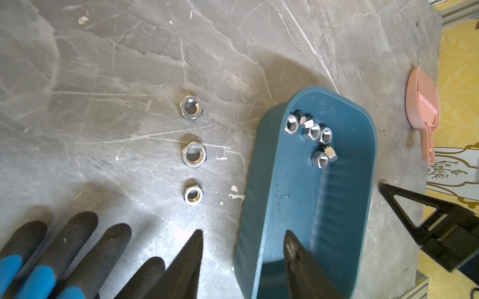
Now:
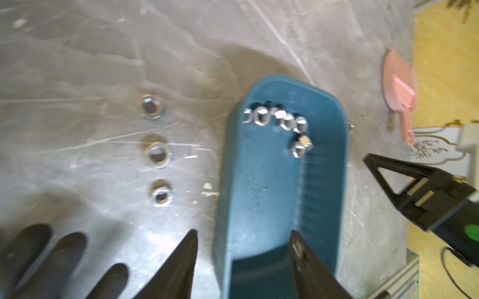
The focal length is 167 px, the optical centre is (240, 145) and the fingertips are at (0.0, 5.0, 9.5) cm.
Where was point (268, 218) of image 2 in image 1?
[287, 226]
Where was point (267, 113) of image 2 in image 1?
[296, 122]
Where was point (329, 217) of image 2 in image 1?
[349, 231]
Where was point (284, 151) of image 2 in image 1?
[307, 160]
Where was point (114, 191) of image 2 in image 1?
[151, 186]
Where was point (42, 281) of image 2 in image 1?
[95, 268]
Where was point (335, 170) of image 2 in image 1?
[359, 185]
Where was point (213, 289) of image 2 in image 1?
[231, 290]
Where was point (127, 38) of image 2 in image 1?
[174, 40]
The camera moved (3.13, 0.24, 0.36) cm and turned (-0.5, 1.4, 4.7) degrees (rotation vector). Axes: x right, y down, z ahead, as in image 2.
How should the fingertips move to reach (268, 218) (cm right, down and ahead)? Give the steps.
Match in image 1: (287, 226)
Lens distortion: small
With the camera's turn undone = (287, 226) rotated by (0.5, -1.4, -4.7) degrees = (289, 220)
Parallax in x = 289 - 268 = 21 px
Pixels from centre = 289 - 240 = 49 px
Depth = (focal length × move right - pixels from centre × move ahead) / parallax = (167 × 3.13 - 49 × 0.36) / 21 = (522.71 - 17.64) / 21 = 505.07 / 21 = 24.1 cm
Right of the camera ≈ 4.0 cm
Down from the camera ≈ 9.9 cm
Offset = (right, down, depth) - fingertips = (4.0, 9.9, 24.1) - (0.0, 5.0, 9.5) = (4.0, 4.9, 14.6) cm
Is that point where the fingertips would close? no
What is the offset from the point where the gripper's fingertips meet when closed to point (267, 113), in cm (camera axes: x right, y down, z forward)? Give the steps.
Match in image 1: (296, 122)
Lens distortion: small
With the camera's turn undone = (296, 122) rotated by (0.5, -1.4, -4.7) degrees = (289, 116)
Parallax in x = 289 - 267 = 22 px
Pixels from centre = 289 - 240 = 49 px
Depth = (focal length × move right - pixels from centre × move ahead) / parallax = (167 × 3.13 - 49 × 0.36) / 22 = (522.71 - 17.64) / 22 = 505.07 / 22 = 23.0 cm
Right of the camera ≈ 3.7 cm
Down from the camera ≈ -4.1 cm
Offset = (right, down, depth) - fingertips = (3.7, -4.1, 23.0) - (0.0, 5.0, 9.5) = (3.7, -9.1, 13.5) cm
Is that point where the fingertips would close? no
